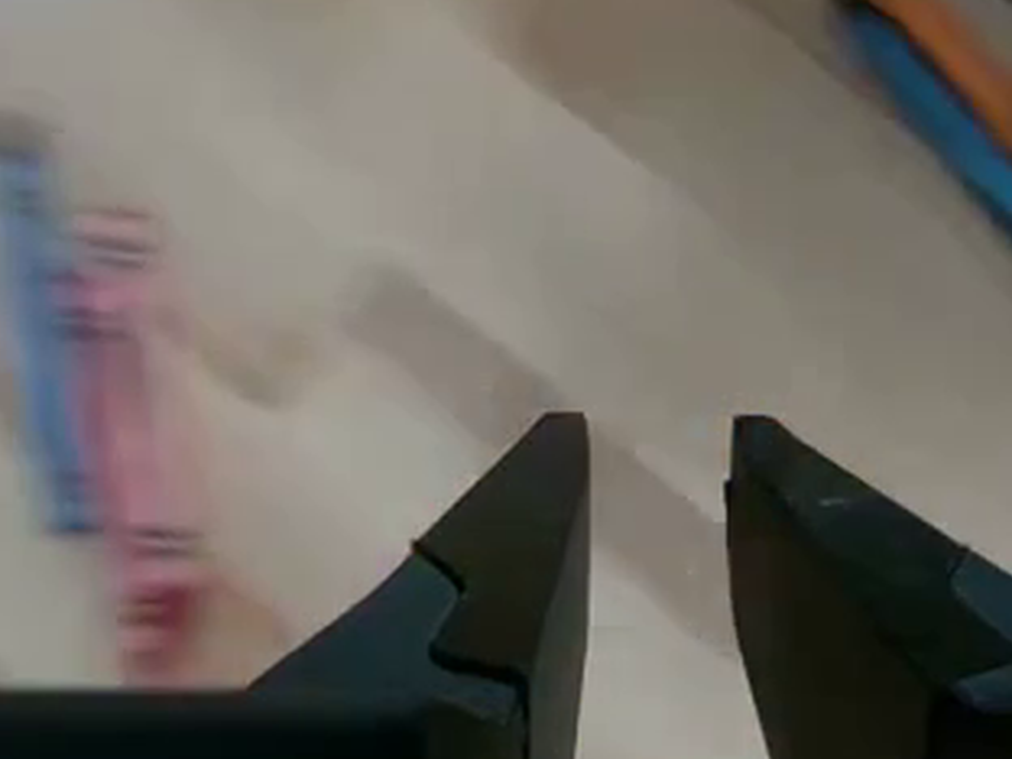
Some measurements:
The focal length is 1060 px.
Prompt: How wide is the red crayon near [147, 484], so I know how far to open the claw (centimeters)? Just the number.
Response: 2.0

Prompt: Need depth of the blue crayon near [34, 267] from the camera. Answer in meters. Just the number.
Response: 0.226

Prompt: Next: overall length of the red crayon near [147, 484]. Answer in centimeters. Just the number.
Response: 9.7

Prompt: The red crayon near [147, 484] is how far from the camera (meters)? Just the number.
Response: 0.219

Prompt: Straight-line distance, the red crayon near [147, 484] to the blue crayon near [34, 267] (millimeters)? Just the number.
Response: 53

